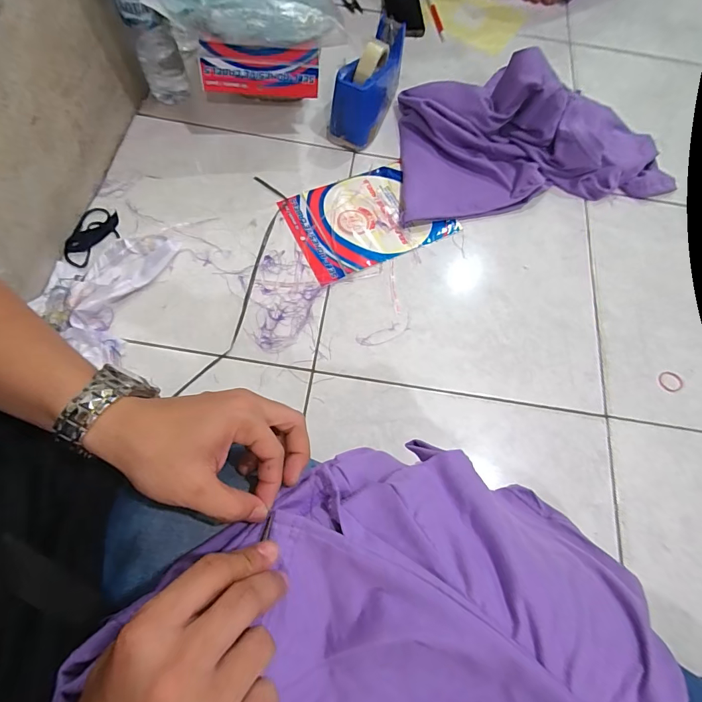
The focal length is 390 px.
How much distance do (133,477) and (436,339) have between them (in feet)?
1.35

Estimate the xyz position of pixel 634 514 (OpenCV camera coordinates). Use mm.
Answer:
(343, 198, 474)

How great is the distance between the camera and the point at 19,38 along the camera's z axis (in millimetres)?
428

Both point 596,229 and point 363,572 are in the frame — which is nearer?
point 363,572

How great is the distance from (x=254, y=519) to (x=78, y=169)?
21.94 inches

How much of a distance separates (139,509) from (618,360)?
595mm

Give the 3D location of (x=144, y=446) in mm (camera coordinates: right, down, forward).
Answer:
(-124, 58, 236)

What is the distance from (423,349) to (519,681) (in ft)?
1.19

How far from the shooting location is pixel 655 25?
802 millimetres

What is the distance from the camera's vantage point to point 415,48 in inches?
29.04

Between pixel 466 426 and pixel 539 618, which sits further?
pixel 466 426

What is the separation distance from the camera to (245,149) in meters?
0.66

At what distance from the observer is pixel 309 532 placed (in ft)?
0.89

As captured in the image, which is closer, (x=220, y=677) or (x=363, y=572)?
(x=220, y=677)

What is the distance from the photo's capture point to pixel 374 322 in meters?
0.55

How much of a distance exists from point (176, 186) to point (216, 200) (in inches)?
2.80

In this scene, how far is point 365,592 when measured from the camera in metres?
0.27

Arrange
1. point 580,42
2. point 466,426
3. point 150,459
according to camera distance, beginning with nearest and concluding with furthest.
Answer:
point 150,459 → point 466,426 → point 580,42

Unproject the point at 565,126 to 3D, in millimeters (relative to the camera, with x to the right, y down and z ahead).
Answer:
(340, -356, 621)

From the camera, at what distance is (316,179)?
635 millimetres

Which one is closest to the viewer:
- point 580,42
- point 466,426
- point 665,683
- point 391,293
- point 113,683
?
point 113,683

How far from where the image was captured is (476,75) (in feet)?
2.41

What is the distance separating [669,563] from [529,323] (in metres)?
0.32
